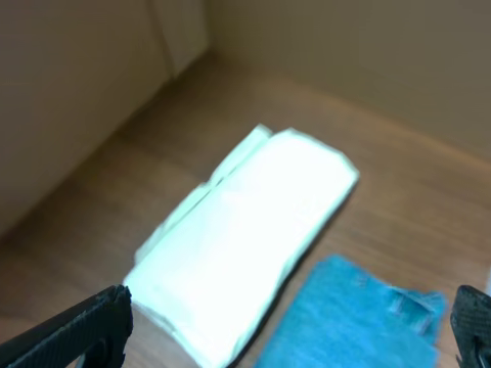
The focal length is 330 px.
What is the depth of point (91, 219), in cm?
48.9
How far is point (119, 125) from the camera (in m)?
0.580
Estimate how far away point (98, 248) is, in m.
0.466
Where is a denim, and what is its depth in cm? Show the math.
Pixel: (358, 322)
Edges: (286, 311), (444, 311)
Span in pixels = 444 - 286 = 158 px
True span: about 19.9 cm
Depth = focal length * true span / span in pixels = 330 * 19.9 / 158 = 41.6 cm
